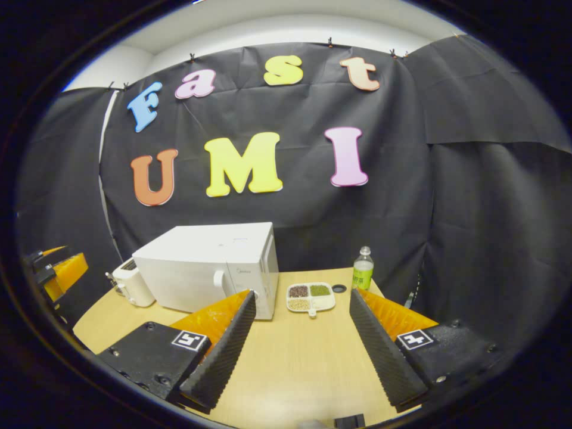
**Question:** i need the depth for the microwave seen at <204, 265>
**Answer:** Looking through the camera, the microwave seen at <204, 265> is about 43.0 cm away.

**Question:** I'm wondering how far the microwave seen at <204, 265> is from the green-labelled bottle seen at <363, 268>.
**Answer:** The microwave seen at <204, 265> lies at a distance from the green-labelled bottle seen at <363, 268> of about 44.5 cm.

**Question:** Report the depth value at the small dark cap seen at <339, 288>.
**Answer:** From where the picture was taken, the small dark cap seen at <339, 288> is about 62.3 cm away.

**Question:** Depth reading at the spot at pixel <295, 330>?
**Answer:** The distance between the lens and the spot at pixel <295, 330> is 44.5 cm.

